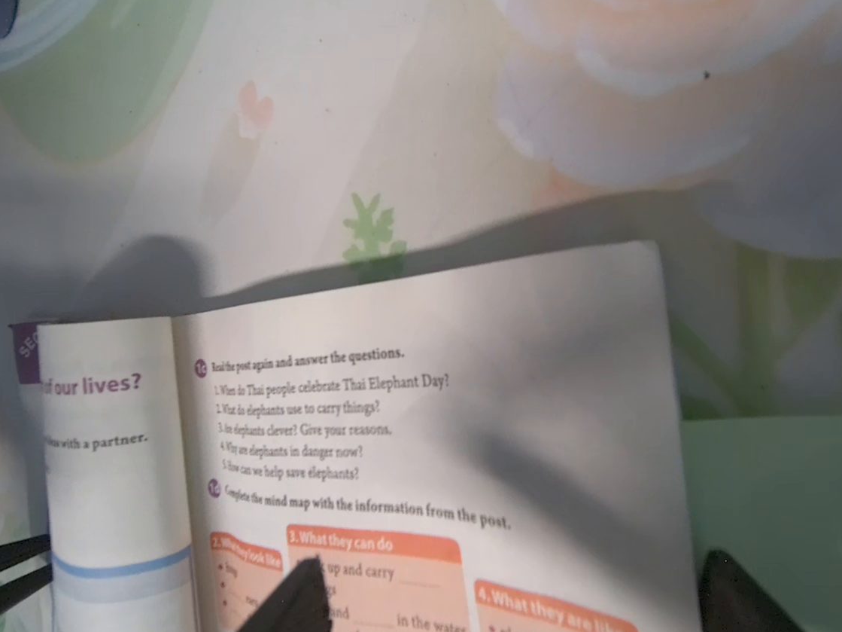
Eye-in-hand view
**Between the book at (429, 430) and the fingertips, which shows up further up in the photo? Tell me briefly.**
The book at (429, 430) is further up in the photo.

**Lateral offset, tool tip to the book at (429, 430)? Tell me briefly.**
My estimate is 0.018 metres left.

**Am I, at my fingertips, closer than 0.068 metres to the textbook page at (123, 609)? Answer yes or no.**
No.

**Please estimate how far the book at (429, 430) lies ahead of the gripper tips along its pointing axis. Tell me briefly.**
Estimated 0.041 metres.

